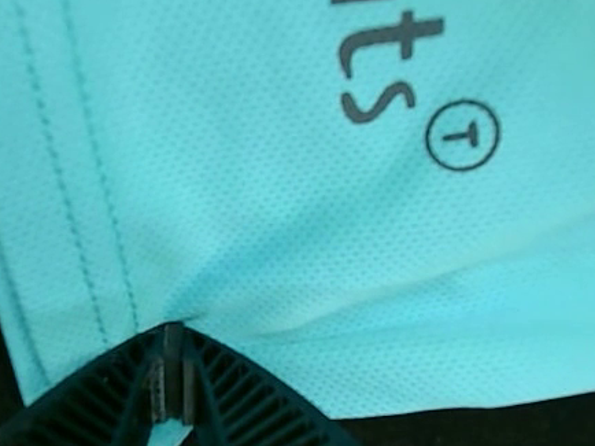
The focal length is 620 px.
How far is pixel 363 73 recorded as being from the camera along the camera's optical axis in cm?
12.0

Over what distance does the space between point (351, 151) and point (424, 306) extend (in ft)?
0.13

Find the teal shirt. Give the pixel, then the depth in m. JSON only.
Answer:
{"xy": [257, 191], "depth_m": 0.120}

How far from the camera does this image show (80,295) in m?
0.12

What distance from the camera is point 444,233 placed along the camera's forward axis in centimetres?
12.8

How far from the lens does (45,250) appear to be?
0.12 m

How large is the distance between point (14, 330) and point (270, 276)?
0.05 m

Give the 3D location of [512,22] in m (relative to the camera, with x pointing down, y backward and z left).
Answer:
(-0.038, -0.126, -0.040)

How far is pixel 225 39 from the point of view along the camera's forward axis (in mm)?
116

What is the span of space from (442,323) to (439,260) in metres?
0.02

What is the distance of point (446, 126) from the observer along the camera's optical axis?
126mm

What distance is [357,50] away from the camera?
0.392 feet

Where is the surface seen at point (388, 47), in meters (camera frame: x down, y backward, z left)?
(-0.033, -0.120, -0.017)

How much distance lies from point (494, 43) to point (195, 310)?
0.08 metres

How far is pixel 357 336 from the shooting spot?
13.5 cm
